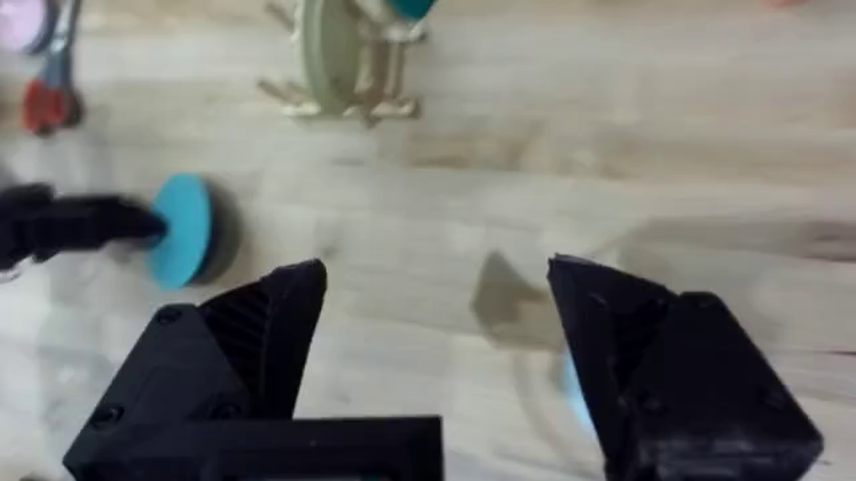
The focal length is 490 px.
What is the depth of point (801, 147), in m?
0.334
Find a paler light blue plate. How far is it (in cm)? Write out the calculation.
Position in the image: (182, 201)
Edges: (174, 288), (186, 174)
Size in the image = √((186 − 174)² + (288 − 174)²) = 115 px
Physical size ≈ 11.3 cm
Distance from the camera = focal length × physical size ÷ size in the image = 490 × 11.3 ÷ 115 = 48.1 cm
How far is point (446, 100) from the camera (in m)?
0.418
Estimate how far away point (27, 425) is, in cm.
55.0
